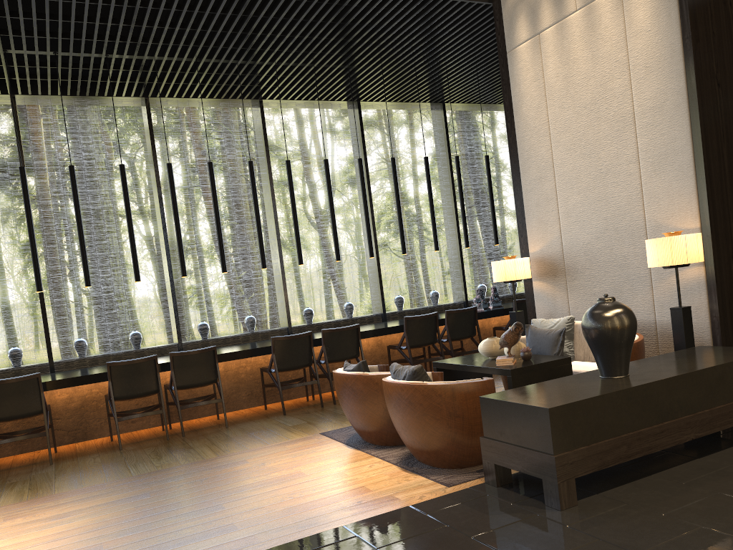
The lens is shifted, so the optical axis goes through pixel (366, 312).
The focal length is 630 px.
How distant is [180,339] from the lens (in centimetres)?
815

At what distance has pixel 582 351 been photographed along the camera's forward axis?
5552mm

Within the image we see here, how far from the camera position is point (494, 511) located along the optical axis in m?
3.25

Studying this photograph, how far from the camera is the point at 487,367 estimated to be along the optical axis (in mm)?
4756

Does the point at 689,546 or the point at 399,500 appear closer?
the point at 689,546

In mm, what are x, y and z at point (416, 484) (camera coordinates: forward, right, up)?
(3857, 307, -1046)

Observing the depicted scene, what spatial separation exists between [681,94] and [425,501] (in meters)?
3.59

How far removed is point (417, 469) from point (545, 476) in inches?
43.5

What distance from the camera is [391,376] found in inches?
169

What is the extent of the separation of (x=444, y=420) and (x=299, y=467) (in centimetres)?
124

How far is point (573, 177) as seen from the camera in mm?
5803

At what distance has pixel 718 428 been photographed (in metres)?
3.69

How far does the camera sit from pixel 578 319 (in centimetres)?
598

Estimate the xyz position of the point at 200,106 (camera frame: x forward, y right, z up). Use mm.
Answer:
(8368, -2198, 2722)

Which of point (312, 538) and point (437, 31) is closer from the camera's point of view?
point (312, 538)

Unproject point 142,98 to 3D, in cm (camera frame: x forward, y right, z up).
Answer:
(801, -283, 270)

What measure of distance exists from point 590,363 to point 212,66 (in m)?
5.73

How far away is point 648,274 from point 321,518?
342 centimetres

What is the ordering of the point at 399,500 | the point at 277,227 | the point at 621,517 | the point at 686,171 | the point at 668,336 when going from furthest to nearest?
the point at 277,227 > the point at 668,336 > the point at 686,171 > the point at 399,500 > the point at 621,517

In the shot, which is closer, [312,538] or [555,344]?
[312,538]

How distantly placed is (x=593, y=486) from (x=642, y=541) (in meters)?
0.72

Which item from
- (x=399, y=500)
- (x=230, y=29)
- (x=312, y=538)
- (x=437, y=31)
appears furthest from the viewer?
(x=437, y=31)

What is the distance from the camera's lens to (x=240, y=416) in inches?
270
